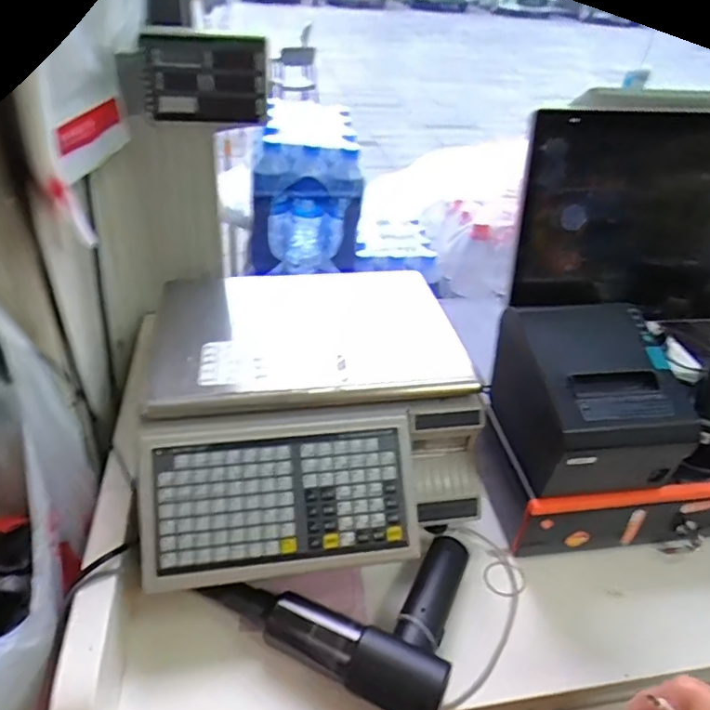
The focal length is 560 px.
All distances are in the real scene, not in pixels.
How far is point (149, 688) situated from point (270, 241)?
2.130 ft

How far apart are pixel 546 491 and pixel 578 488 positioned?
34mm

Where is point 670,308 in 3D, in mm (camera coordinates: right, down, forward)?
(370, -54, 659)

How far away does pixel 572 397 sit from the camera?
1.791ft

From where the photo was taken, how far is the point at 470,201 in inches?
45.07

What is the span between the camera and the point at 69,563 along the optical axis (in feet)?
1.767

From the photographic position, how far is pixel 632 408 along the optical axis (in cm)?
54.8

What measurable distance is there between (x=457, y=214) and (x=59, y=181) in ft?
2.875

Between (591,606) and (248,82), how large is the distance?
68.7 cm

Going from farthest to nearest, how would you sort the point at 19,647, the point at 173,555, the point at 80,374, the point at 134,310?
the point at 134,310, the point at 80,374, the point at 173,555, the point at 19,647

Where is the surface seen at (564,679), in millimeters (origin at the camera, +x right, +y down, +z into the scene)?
(202, 314, 543)

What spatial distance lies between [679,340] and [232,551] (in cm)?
67.2

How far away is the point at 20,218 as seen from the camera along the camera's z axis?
18.93 inches

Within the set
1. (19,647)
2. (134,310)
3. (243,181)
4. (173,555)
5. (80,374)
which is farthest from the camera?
(243,181)

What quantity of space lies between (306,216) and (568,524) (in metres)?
0.593

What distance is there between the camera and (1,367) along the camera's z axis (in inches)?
19.70

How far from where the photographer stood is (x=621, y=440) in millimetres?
534

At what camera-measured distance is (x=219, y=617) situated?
0.566m

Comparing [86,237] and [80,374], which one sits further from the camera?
[80,374]

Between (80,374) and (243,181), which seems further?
(243,181)

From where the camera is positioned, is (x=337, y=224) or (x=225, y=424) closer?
(x=225, y=424)

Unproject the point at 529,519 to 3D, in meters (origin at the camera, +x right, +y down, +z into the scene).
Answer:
(0.186, 0.175, 0.600)

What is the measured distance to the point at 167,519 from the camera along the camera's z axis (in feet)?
1.733
